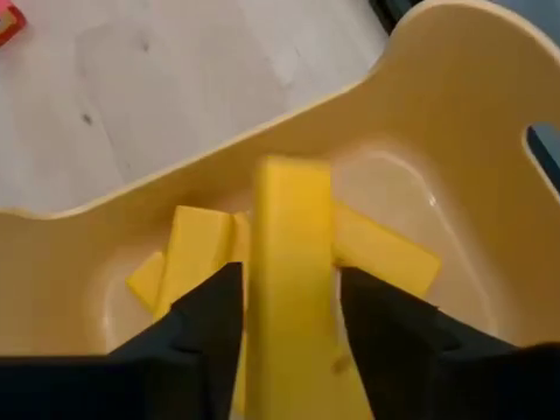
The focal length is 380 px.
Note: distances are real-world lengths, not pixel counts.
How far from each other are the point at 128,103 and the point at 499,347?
199mm

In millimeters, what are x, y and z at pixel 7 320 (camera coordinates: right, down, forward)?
(-96, 39, 127)

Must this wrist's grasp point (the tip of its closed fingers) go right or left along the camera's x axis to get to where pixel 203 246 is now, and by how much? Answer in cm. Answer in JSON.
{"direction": "left", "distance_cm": 3.5}

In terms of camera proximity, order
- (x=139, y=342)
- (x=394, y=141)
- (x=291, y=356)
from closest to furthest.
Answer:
1. (x=139, y=342)
2. (x=291, y=356)
3. (x=394, y=141)

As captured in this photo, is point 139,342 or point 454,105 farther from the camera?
point 454,105

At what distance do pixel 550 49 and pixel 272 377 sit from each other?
12.2 cm

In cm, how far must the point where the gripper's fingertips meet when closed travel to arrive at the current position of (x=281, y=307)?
1.0

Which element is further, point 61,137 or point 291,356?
point 61,137

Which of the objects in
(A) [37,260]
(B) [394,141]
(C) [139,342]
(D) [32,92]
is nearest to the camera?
(C) [139,342]

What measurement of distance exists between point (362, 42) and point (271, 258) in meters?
0.149

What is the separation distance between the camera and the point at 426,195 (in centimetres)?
18.3

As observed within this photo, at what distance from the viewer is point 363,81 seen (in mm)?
145

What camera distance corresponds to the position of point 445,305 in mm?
172

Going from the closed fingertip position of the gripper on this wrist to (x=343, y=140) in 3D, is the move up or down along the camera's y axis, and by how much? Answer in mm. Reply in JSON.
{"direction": "up", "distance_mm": 51}

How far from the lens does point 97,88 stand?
0.204 m

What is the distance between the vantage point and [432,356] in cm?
6.4

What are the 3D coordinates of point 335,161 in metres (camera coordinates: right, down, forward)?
(0.026, -0.023, 0.185)

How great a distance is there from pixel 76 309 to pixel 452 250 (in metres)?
0.172

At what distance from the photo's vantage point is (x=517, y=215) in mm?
146

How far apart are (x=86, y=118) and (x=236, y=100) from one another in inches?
3.24

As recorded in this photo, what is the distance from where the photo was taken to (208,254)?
15.3 cm

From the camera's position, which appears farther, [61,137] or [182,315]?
[61,137]

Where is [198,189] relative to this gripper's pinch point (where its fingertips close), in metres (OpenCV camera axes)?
(-0.038, -0.028, 0.049)

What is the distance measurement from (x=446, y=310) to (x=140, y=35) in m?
0.214

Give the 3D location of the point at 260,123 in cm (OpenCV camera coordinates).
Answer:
(-1.0, -4.6, 19.9)

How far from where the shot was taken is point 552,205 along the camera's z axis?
0.131 meters

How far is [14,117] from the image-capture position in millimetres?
201
